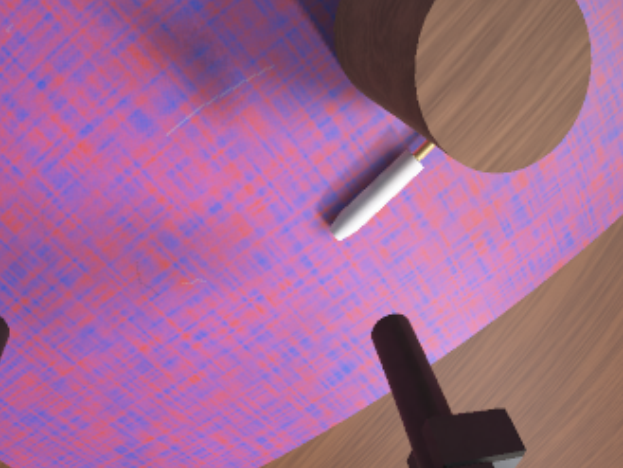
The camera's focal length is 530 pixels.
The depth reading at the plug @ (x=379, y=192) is 18.6 centimeters.
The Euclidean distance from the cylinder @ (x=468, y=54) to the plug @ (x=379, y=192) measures 7.9 centimeters.
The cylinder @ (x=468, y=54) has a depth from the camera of 11.2 centimeters.
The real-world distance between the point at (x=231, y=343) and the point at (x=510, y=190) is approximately 13.0 centimeters.
